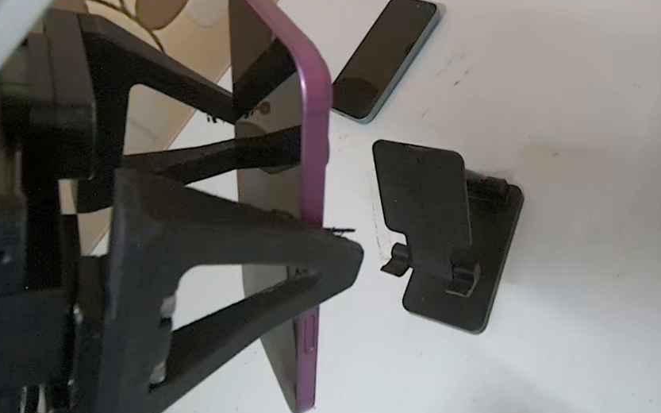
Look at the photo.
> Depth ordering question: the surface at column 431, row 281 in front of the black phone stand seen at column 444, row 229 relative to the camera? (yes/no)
No.
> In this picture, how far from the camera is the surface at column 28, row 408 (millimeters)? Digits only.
154
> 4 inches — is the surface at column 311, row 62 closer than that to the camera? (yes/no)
No.
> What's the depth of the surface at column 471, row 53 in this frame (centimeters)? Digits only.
50.2
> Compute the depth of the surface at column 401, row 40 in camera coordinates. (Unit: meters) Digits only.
0.548
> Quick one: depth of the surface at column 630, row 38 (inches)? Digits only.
16.5
